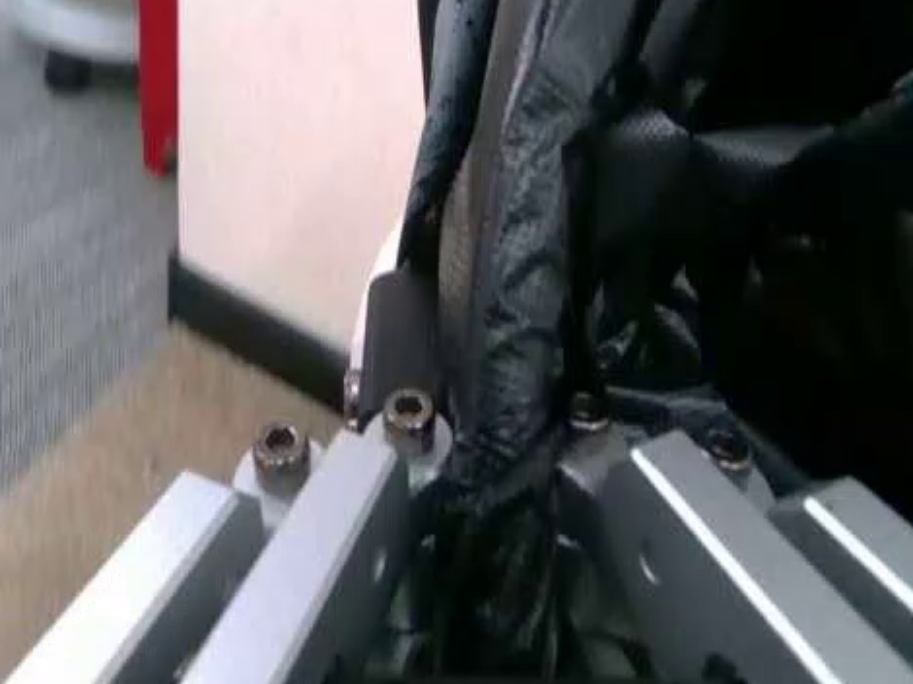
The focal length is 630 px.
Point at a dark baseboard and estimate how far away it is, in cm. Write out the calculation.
Position in the image: (265, 341)
Opposite edges: (240, 357), (268, 310)
Span in the image = √((268 - 240)² + (357 - 310)²) = 55 px
Real span ≈ 4.9 cm
Distance from the camera = focal length · real span / span in the image = 630 · 4.9 / 55 = 56.1 cm
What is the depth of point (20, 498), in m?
0.458
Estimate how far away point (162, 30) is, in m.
0.701
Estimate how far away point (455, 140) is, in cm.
12.0
